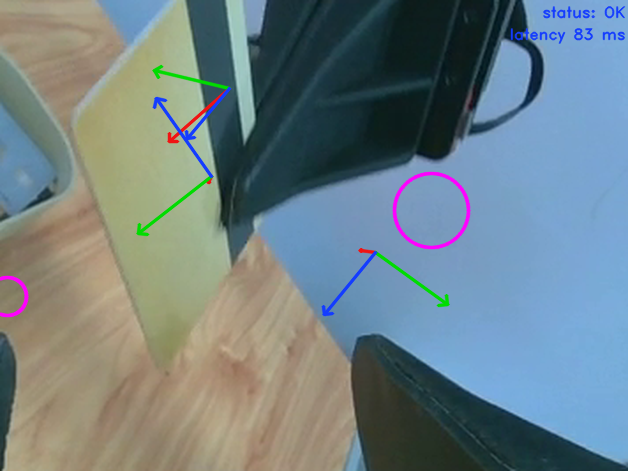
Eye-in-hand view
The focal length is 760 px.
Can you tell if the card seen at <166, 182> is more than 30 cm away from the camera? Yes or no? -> No
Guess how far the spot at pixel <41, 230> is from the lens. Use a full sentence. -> From the viewpoint of this photo, the spot at pixel <41, 230> is 40.1 cm away.
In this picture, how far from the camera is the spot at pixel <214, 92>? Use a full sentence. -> The spot at pixel <214, 92> sits 15.4 cm from the camera.
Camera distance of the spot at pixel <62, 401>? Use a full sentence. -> The spot at pixel <62, 401> appears at a camera distance of 35.1 cm.
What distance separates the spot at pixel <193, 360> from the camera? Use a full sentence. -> Measured from the camera, the spot at pixel <193, 360> is 46.4 cm away.
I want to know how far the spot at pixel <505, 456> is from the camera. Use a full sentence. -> The camera sees the spot at pixel <505, 456> at a depth of 8.9 cm.
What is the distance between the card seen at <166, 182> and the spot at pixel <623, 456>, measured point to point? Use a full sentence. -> Going straight from the card seen at <166, 182> to the spot at pixel <623, 456> covers 67.8 cm.
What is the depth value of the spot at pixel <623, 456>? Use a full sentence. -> Seen from the camera, the spot at pixel <623, 456> lies at a depth of 72.0 cm.
